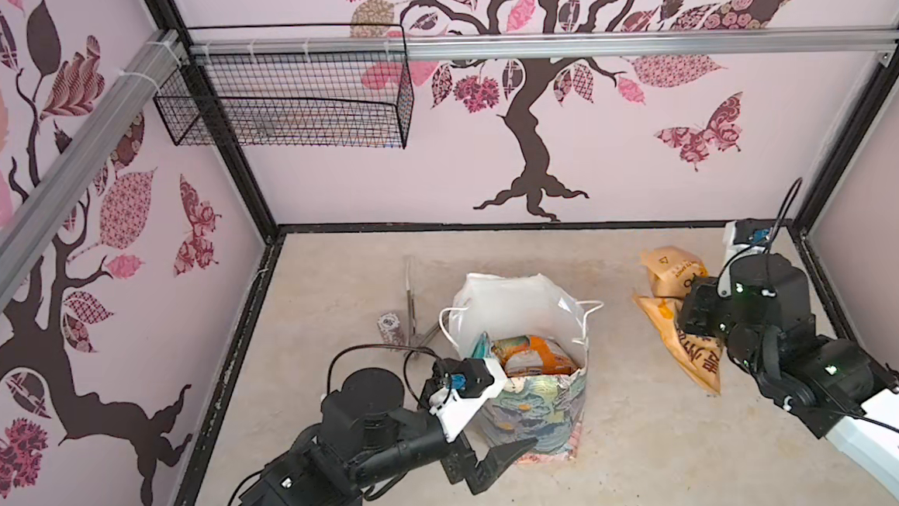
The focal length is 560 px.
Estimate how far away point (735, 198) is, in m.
1.24
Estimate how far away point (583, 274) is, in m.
1.16
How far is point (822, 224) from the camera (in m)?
1.22
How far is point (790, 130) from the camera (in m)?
1.13
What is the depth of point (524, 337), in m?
0.97
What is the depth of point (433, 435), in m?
0.58
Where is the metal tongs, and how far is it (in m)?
(409, 299), 1.094 m
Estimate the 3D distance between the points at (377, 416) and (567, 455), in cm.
48.6
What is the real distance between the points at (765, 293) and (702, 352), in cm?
20.3
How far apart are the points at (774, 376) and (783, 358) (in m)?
0.03
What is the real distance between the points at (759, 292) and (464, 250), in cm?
76.2
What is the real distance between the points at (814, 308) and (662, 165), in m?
0.41
